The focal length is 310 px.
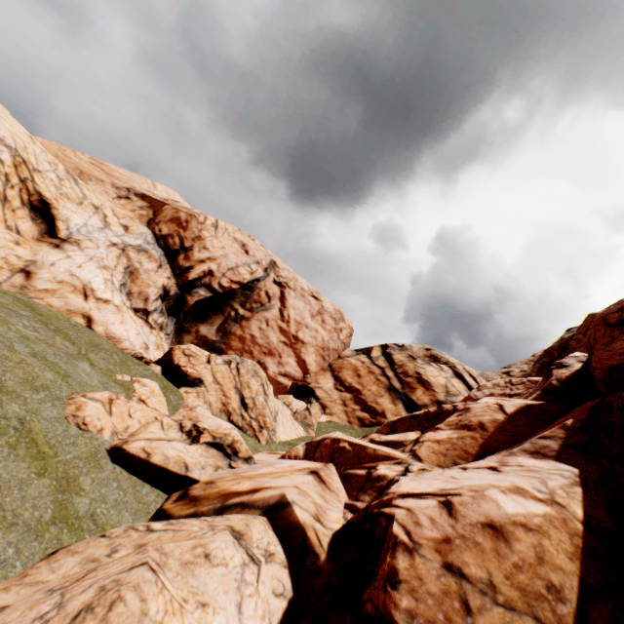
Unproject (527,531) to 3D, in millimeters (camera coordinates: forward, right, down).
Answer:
(6457, 4469, 4550)

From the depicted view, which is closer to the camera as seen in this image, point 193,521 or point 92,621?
point 92,621

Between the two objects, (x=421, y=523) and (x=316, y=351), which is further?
(x=316, y=351)

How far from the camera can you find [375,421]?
30.9m

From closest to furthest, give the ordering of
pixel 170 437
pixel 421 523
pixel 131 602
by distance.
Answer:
pixel 131 602
pixel 421 523
pixel 170 437

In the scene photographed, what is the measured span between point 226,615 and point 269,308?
31.6 m

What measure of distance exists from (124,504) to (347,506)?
22.7 feet

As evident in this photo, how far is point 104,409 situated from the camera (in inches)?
453

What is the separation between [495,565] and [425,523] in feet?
4.33

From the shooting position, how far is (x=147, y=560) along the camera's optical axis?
5.05m

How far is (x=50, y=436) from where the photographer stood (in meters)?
9.28

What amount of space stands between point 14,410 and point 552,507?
1452 cm

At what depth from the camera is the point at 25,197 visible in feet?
66.2

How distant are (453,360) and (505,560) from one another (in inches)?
1557

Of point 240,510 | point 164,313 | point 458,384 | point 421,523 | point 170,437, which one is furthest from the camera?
point 458,384

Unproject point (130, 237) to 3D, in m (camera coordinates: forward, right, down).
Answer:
(27.66, -16.12, -6.61)

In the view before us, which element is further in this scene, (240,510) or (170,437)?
(170,437)

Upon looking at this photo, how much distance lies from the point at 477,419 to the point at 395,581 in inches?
406

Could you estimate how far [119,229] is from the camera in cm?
2689

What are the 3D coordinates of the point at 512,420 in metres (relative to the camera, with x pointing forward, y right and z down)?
(13.70, 8.80, 4.77)

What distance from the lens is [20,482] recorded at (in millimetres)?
7703

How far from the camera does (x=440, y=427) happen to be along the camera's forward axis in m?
14.6

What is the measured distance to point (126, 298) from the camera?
25328mm
